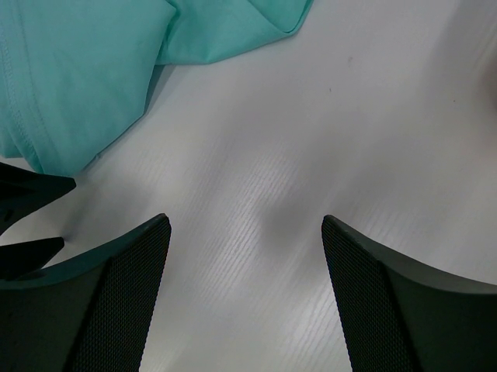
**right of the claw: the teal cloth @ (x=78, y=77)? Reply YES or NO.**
NO.

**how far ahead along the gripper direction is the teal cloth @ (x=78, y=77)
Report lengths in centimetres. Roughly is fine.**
15

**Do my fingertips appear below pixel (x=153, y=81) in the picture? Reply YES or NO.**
YES.

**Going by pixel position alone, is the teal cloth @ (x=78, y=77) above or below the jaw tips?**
Above.

